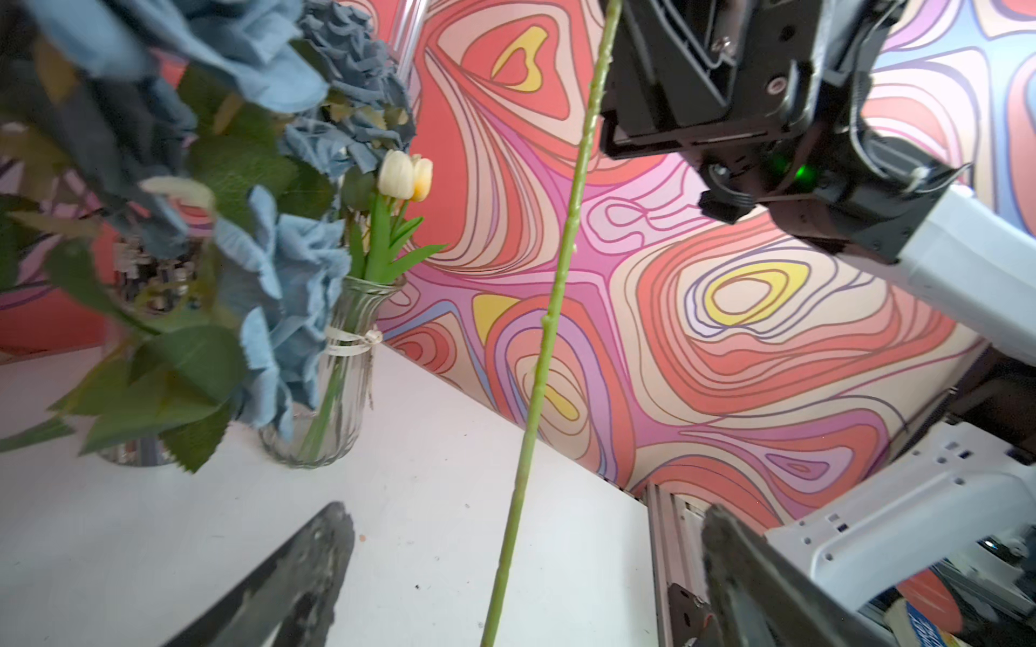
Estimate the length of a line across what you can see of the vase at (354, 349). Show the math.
Actual size ≈ 21.9 cm
Edge pixels: (291, 465), (391, 284)
Apparent size = √((391 - 291)² + (465 - 284)²) = 207 px
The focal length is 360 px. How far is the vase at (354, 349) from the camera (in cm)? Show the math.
Depth = focal length × actual size / apparent size = 360 × 21.9 / 207 = 38.1 cm
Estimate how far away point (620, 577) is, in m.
0.45
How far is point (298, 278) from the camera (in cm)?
11.6
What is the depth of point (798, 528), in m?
0.33
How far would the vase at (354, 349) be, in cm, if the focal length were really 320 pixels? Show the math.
Depth = focal length × actual size / apparent size = 320 × 21.9 / 207 = 33.9 cm
